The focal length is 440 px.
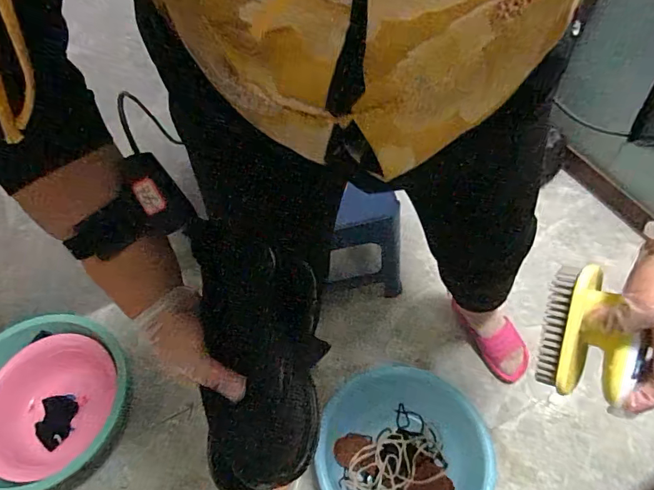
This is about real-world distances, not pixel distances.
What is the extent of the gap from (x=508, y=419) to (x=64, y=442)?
1.061 metres

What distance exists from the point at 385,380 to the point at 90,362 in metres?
0.748

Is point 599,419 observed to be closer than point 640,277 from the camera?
No

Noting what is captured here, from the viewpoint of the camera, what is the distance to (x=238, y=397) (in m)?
0.375

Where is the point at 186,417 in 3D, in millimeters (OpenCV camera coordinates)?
(-342, 422, 1012)

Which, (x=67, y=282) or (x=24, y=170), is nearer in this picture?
(x=24, y=170)

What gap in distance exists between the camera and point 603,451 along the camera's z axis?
3.273 feet

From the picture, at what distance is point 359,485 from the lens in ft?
3.047

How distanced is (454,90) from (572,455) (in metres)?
0.999

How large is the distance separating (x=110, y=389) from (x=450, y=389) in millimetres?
859

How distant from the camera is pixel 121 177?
0.377 metres

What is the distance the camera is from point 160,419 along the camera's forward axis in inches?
39.76

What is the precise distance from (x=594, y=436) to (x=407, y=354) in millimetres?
469

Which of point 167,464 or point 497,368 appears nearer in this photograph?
point 167,464

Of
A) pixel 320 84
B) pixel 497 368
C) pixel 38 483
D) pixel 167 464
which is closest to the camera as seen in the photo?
pixel 320 84

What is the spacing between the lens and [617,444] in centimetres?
100.6

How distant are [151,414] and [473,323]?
814 millimetres

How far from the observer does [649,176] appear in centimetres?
88.5

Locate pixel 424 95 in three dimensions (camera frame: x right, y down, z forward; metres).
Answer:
(0.068, -0.103, 0.323)

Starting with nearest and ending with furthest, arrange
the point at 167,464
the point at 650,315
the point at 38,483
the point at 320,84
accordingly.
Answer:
the point at 320,84 → the point at 650,315 → the point at 38,483 → the point at 167,464

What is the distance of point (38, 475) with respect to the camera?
36.85 inches

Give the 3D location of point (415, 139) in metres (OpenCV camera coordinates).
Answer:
(0.068, -0.080, 0.354)

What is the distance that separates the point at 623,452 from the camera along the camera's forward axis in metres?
0.995
